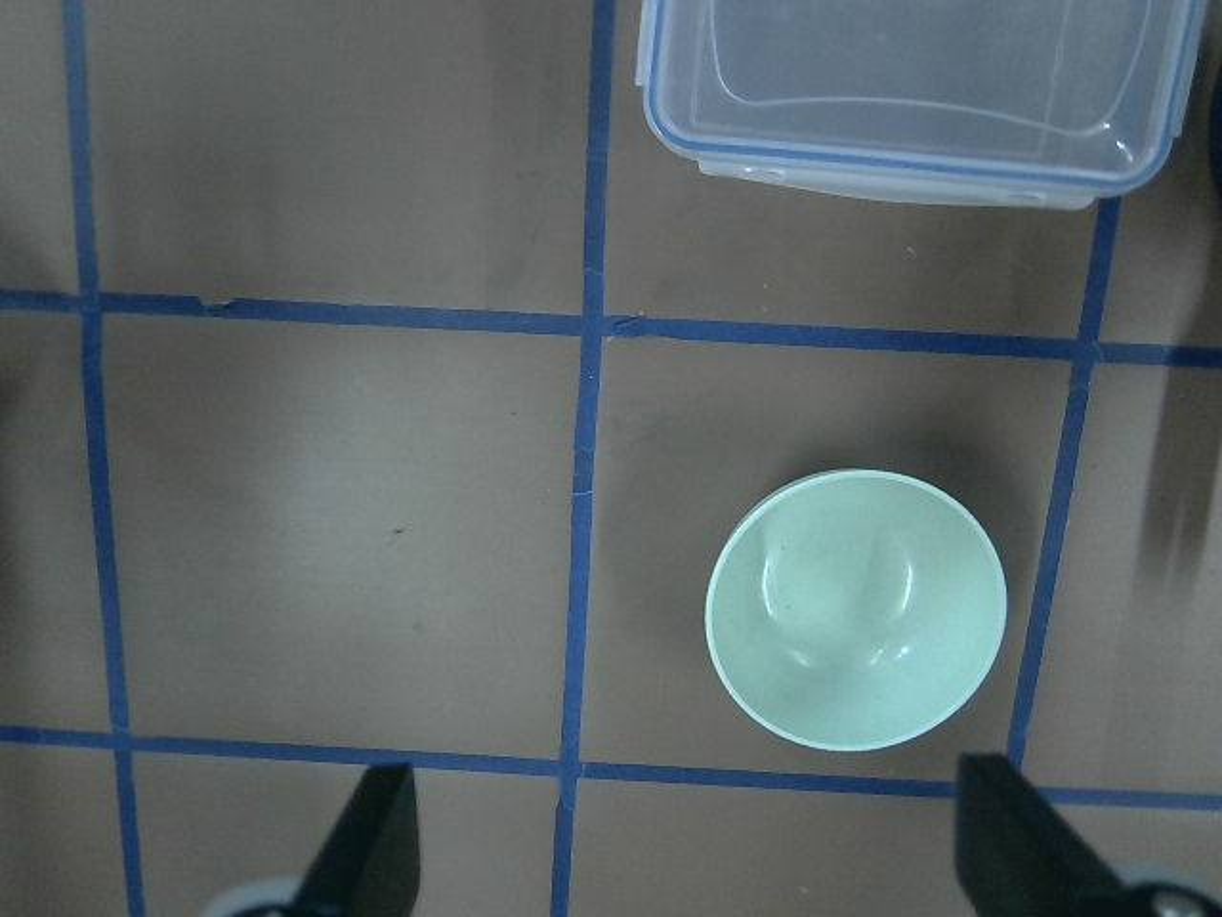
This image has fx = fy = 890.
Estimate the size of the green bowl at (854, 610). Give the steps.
Actual span ≈ 13.3 cm
Edges: (707, 610), (1005, 610)
Span in the image = 1005 - 707 = 298 px
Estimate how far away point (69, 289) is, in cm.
42.8
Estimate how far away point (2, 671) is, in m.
0.477
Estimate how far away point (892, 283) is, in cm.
41.8
